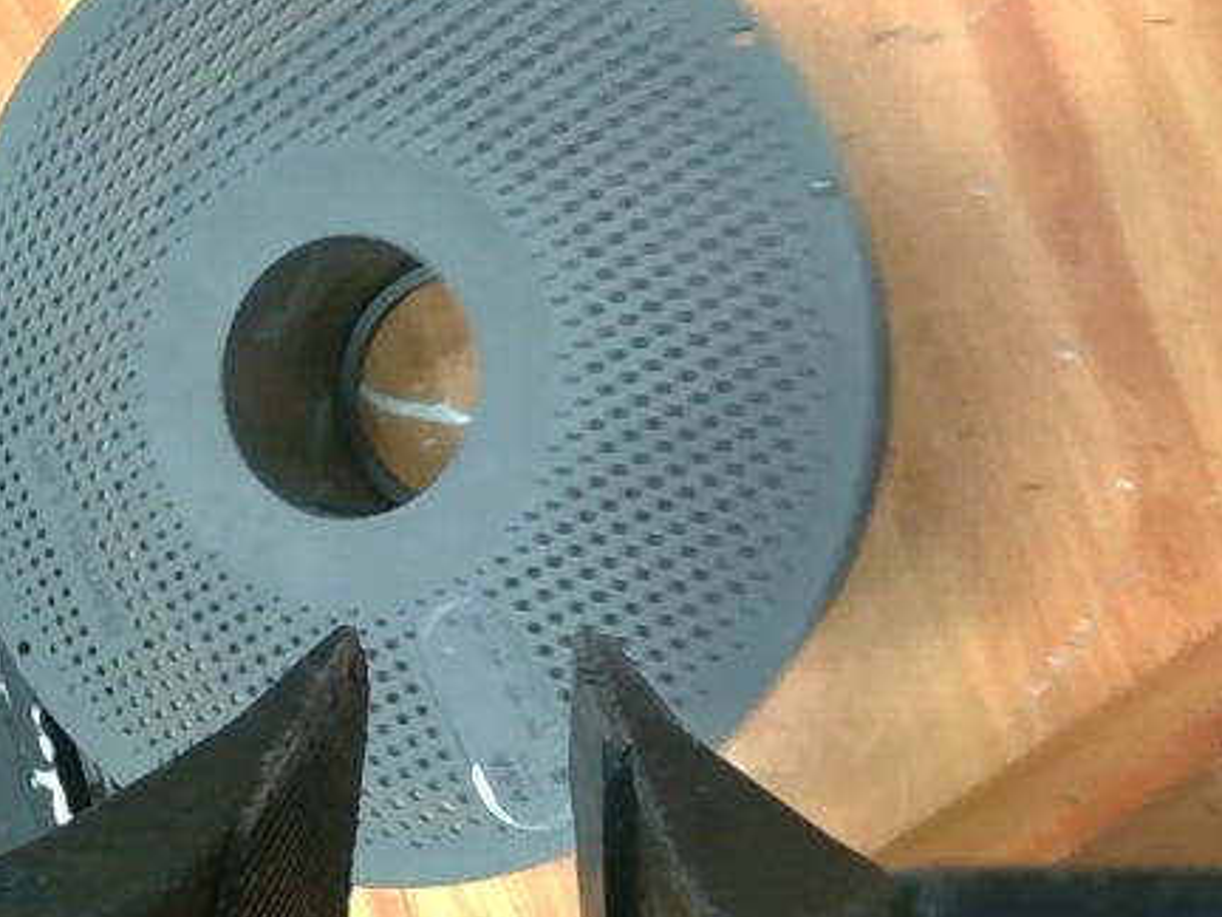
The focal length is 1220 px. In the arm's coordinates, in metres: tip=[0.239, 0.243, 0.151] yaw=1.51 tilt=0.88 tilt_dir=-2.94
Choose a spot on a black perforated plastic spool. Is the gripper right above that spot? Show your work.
Black perforated plastic spool: at (411, 58)
Going straight down, the gripper lands at: (613, 602)
Offset right in the image ≈ -0.039 m
Offset up in the image ≈ 0.102 m
Image right, in the arm's axes = (cos(yaw), sin(yaw)) = (cos(1.51), sin(1.51)) = (0.061, 0.998)
Image up, in the arm's axes = (-sin(yaw), cos(yaw)) = (-0.998, 0.061)
Move = offset right * image right + offset up * image up = -0.039 * (0.061, 0.998) + 0.102 * (-0.998, 0.061) = (-0.104, -0.033) m
Target = tip + move = (0.239, 0.243) + (-0.104, -0.033) = (0.135, 0.210) m
Distance to move = sqrt((-0.104)^2 + (-0.033)^2) = 0.109 m
Lined up (within 0.02 m)? 0.109 >= 0.02, so no
